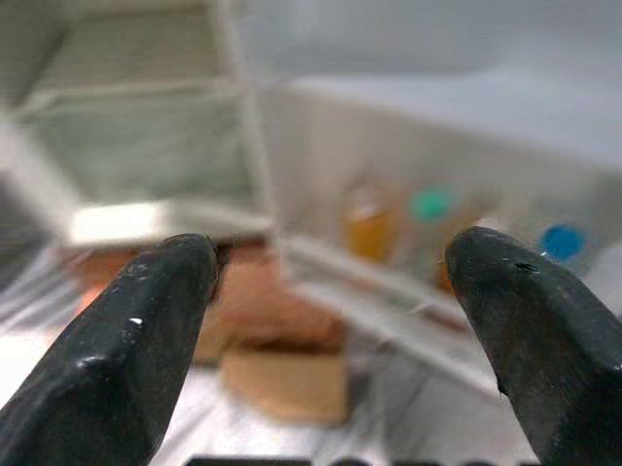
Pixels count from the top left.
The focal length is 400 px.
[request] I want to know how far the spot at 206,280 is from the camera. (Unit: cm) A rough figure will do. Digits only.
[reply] 9
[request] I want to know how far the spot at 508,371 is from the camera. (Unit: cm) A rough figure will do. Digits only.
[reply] 8
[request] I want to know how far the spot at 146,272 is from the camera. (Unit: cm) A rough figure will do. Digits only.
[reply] 7
